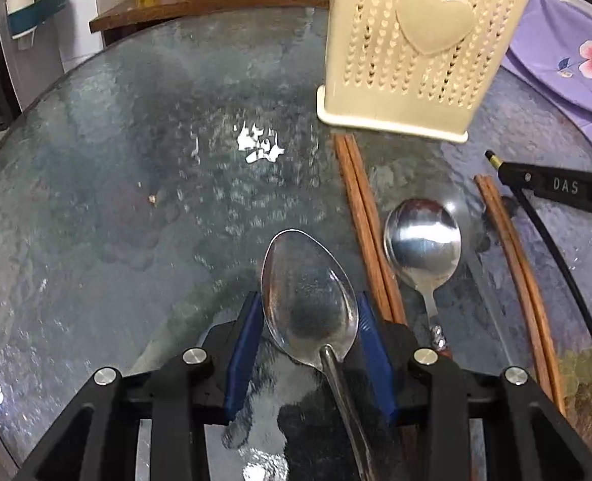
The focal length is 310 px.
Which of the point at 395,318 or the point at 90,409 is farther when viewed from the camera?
the point at 395,318

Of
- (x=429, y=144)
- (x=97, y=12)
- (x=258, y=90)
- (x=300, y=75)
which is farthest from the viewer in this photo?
(x=97, y=12)

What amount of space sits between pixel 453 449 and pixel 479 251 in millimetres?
154

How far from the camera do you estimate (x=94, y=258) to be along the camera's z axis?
15.2cm

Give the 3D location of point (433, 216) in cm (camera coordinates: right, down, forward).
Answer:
(7.2, -1.2, 15.0)

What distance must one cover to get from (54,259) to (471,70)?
31.5 centimetres

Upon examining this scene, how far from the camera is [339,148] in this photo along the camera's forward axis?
0.207 meters

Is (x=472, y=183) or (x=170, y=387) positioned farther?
(x=472, y=183)

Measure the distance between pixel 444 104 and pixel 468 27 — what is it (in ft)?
0.228

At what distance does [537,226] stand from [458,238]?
0.094 m

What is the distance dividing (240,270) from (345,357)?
0.219 ft

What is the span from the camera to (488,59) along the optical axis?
0.168 m

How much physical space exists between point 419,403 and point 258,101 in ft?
0.837

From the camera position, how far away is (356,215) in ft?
0.578

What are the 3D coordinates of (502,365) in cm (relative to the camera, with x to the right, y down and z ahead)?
(10.7, 6.9, 12.7)

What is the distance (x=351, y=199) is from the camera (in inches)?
7.18

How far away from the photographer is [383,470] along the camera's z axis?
102mm

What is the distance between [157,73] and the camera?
0.942ft

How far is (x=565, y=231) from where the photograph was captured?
0.185m

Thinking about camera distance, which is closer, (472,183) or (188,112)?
(472,183)

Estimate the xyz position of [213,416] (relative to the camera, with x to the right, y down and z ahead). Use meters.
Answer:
(-0.021, 0.044, 0.067)

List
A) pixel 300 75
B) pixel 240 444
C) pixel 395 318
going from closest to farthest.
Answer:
pixel 240 444 < pixel 395 318 < pixel 300 75

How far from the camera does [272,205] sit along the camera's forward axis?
0.182m
